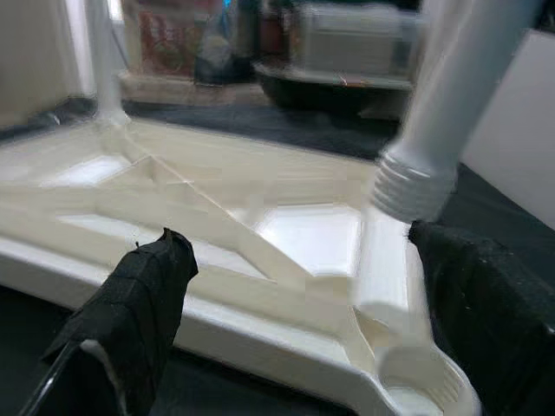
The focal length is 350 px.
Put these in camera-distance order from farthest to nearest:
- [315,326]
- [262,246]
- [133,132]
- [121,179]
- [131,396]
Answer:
[133,132] > [121,179] > [262,246] > [315,326] > [131,396]

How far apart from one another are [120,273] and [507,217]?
479 millimetres

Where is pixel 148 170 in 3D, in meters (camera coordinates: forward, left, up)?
(0.408, 0.153, 0.045)

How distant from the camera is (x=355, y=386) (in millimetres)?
185

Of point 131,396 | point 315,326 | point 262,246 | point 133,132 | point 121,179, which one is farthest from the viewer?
point 133,132

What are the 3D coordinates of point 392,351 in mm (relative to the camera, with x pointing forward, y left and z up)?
(196, -63, -80)

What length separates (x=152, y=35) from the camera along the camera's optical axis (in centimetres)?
94.6

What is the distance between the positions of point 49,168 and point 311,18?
54.0cm

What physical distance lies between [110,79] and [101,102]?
1.47 inches

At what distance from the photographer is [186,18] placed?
3.040 ft

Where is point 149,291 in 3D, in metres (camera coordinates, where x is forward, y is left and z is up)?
(0.073, 0.027, -0.017)

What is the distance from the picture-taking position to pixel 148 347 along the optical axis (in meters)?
0.072

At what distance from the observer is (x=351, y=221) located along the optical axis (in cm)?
37.7

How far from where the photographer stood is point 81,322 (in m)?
0.061

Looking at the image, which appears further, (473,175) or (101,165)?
(473,175)

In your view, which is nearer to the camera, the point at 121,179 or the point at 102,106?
the point at 121,179

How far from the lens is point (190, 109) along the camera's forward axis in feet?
2.396

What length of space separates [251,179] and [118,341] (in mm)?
332

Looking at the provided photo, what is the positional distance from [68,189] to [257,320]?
225 millimetres

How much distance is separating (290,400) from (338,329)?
0.054 metres

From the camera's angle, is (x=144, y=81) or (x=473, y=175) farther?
(x=144, y=81)

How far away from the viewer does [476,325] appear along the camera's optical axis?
73 millimetres

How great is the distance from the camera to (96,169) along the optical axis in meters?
0.428
